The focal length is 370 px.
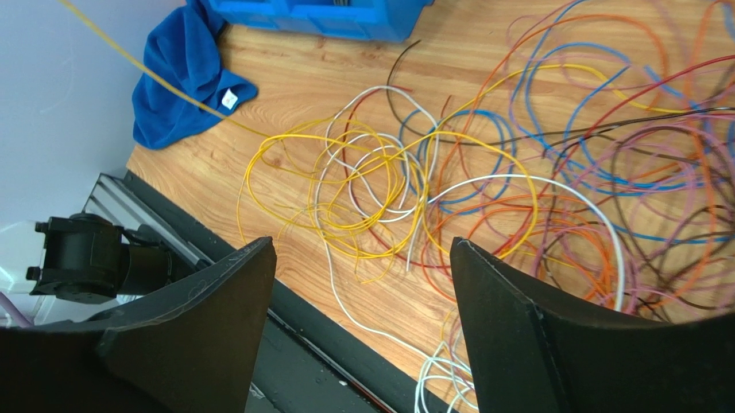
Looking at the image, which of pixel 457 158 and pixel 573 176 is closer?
pixel 573 176

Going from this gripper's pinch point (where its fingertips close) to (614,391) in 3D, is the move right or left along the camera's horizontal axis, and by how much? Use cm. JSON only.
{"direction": "right", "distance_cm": 3.9}

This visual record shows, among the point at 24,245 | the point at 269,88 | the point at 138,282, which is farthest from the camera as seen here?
the point at 269,88

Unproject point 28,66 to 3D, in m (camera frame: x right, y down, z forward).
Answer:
(-0.502, -0.208, 0.552)

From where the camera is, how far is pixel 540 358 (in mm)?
73

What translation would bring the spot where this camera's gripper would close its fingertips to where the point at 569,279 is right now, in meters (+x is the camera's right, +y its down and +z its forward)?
(0.149, 0.036, 0.114)

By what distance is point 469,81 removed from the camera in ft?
1.136

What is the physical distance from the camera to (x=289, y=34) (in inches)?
19.76

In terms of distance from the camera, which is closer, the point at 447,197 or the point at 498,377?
the point at 498,377

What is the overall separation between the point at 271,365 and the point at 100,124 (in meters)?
0.548

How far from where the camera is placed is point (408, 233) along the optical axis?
33.9cm

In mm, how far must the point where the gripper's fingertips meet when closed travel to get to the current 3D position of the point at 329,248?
234

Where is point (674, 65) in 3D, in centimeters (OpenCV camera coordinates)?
(22.6, -10.1, 26.5)

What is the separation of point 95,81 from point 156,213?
26.2cm

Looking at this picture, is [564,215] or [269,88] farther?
[269,88]

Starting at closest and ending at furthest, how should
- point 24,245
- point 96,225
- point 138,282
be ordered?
1. point 24,245
2. point 96,225
3. point 138,282

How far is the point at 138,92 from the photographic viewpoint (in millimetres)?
602

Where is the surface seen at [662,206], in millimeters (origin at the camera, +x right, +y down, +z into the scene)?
(203, 1, 248)

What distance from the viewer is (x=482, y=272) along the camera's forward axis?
0.357 feet

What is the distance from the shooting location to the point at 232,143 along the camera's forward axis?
505 millimetres

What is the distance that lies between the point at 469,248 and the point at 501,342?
0.037 metres

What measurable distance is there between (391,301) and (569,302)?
0.258 meters

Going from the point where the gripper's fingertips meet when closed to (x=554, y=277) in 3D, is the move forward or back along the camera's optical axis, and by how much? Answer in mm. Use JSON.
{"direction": "forward", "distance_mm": 120}

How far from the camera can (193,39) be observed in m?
0.533

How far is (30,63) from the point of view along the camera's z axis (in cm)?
55.3

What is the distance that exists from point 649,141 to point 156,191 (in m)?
0.627

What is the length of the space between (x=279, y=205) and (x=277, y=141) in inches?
3.34
